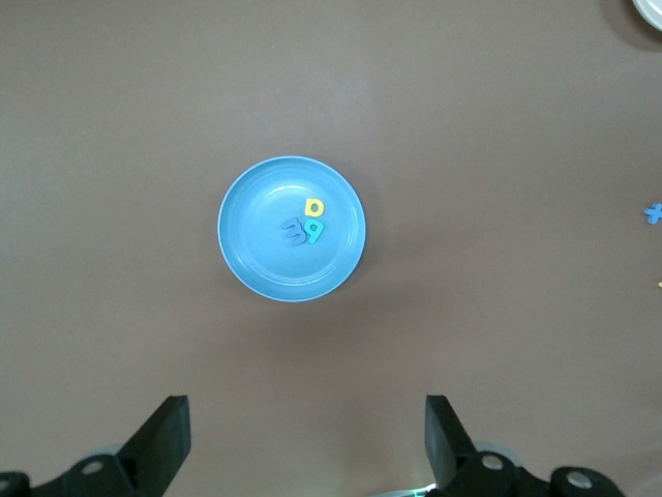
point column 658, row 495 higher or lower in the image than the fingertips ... lower
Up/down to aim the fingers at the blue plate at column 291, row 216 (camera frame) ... up
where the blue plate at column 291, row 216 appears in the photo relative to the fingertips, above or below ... above
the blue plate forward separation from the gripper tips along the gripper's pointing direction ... 39.3 centimetres
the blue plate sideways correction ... left: 4.9 centimetres
